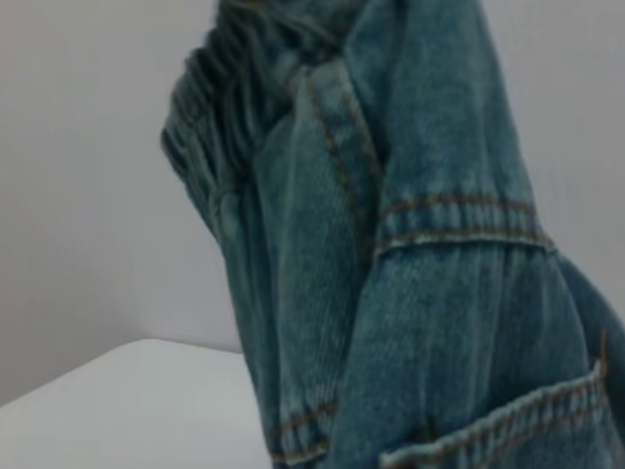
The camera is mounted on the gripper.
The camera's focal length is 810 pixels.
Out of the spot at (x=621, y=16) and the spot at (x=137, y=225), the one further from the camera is the spot at (x=137, y=225).
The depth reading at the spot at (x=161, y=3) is 0.62 meters.
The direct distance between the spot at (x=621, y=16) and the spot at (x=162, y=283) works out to 0.45 meters.
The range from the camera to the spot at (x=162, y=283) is 0.72 meters.
